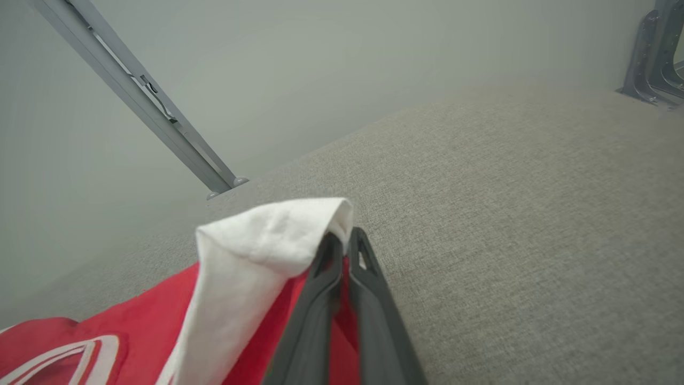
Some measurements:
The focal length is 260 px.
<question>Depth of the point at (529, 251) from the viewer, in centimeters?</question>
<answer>About 13.7 centimeters.</answer>
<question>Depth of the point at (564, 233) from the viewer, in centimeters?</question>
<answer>About 13.7 centimeters.</answer>
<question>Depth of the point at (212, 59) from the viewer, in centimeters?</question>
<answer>About 46.7 centimeters.</answer>
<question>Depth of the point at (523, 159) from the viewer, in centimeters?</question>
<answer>About 18.2 centimeters.</answer>
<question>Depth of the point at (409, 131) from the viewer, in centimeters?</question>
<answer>About 26.8 centimeters.</answer>
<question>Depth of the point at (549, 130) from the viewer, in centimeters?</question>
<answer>About 19.4 centimeters.</answer>
